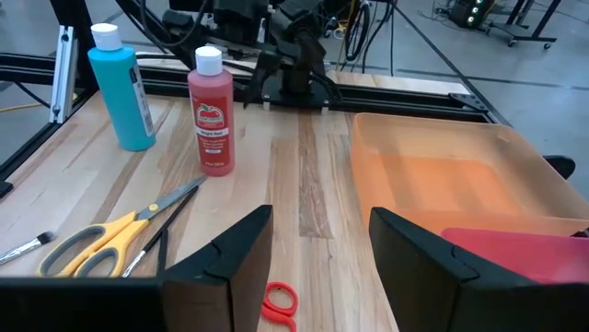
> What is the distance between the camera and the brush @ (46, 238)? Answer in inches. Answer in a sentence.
The brush @ (46, 238) sits 12.2 inches from the camera.
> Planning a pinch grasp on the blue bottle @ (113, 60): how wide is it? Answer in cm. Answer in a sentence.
The width of the blue bottle @ (113, 60) is 4.8 centimeters.
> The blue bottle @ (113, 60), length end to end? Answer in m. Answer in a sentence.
At full length, the blue bottle @ (113, 60) measures close to 0.165 meters.
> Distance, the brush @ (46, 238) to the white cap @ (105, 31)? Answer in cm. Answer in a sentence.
A string stretched from the brush @ (46, 238) to the white cap @ (105, 31) would measure 23.2 centimeters.
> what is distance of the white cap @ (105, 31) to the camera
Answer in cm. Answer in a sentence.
The white cap @ (105, 31) is at a depth of 33.2 centimeters.
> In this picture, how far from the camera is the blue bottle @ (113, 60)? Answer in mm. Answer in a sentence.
The blue bottle @ (113, 60) has a depth from the camera of 341 millimeters.
